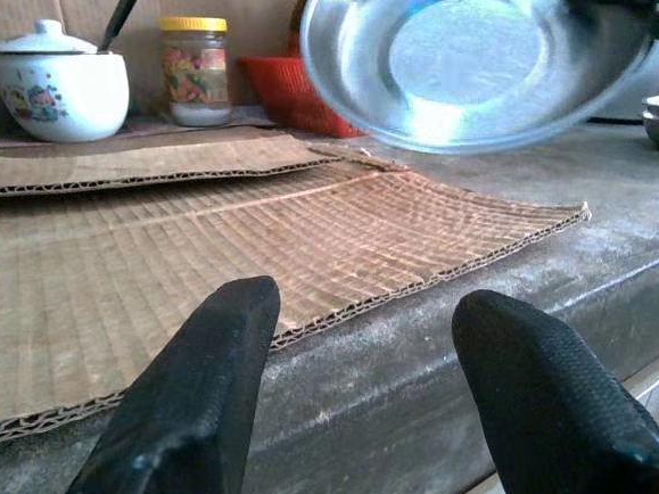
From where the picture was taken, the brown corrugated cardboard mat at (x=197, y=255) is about 0.205 metres away.
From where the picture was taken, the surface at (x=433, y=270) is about 0.181 metres away.
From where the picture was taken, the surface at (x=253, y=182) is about 0.302 metres away.
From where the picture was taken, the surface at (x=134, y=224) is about 0.242 metres away.
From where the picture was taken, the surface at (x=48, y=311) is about 0.162 metres away.
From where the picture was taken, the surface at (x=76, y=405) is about 0.115 metres away.
